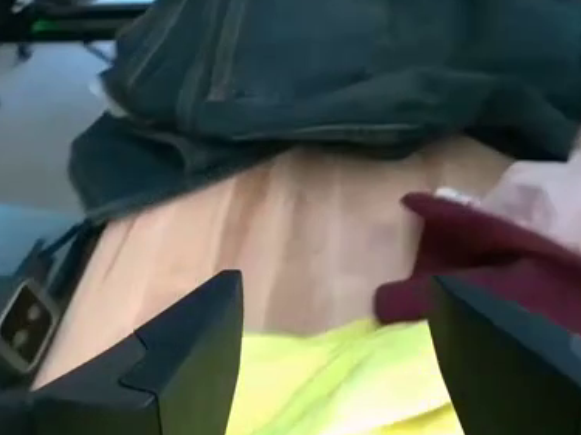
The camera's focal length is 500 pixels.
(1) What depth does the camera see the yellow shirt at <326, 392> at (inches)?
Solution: 9.7
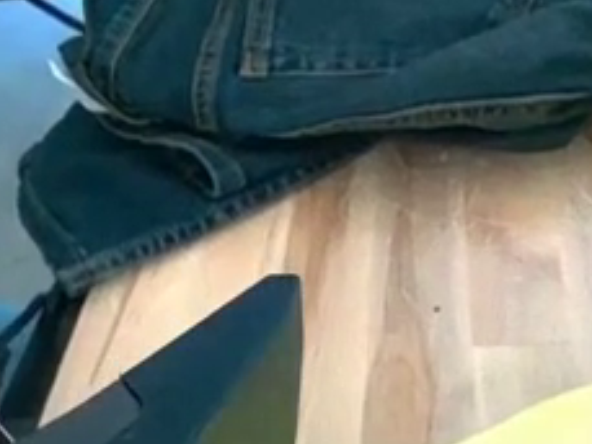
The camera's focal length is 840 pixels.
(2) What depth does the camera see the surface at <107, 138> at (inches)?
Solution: 20.0
